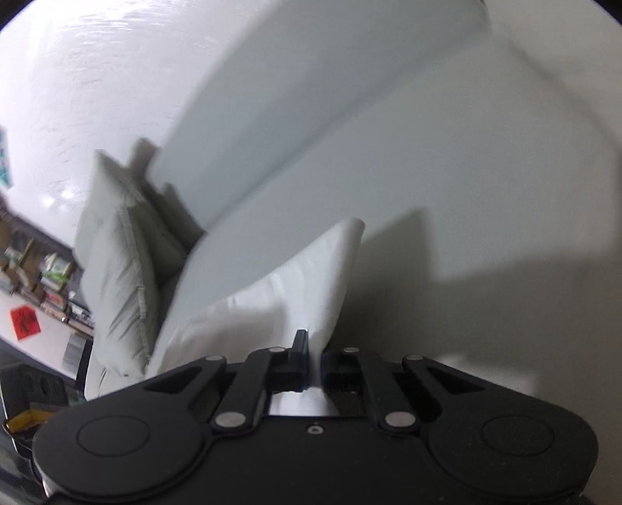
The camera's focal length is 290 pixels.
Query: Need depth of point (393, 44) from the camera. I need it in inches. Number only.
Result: 12.8
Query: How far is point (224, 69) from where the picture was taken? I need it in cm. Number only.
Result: 44.2
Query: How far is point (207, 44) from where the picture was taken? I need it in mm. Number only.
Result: 479
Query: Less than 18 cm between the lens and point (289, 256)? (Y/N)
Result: N
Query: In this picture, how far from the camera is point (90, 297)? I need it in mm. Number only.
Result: 810
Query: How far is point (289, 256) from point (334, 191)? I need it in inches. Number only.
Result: 3.3
